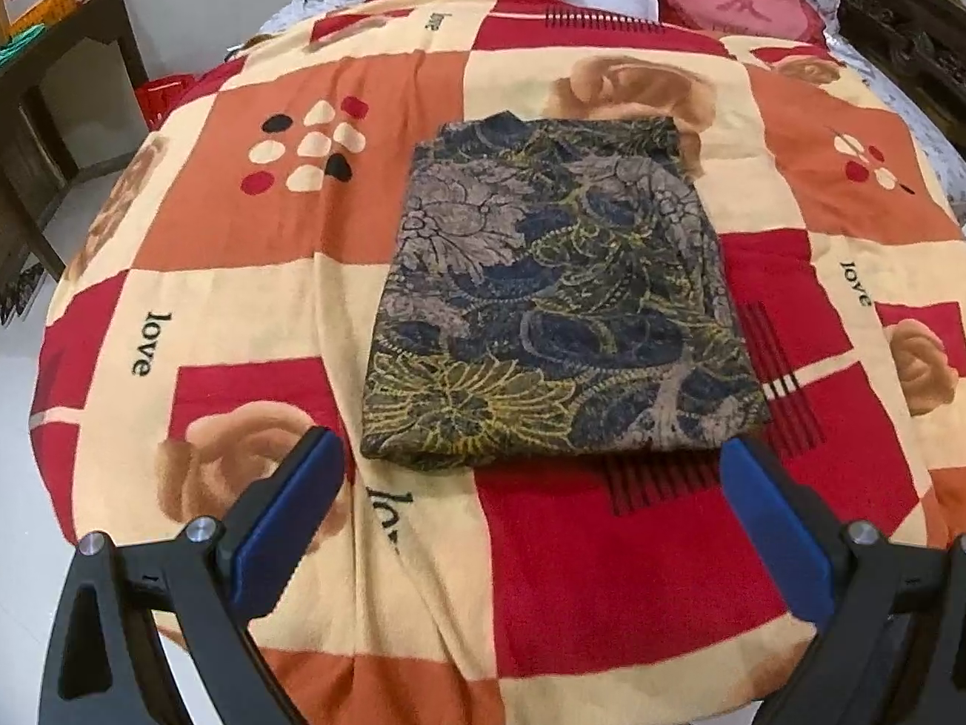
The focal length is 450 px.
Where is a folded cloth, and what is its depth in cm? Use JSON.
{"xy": [557, 293], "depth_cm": 26.4}
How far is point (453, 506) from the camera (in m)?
0.216
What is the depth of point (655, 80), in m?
0.388
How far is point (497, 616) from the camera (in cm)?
18.1
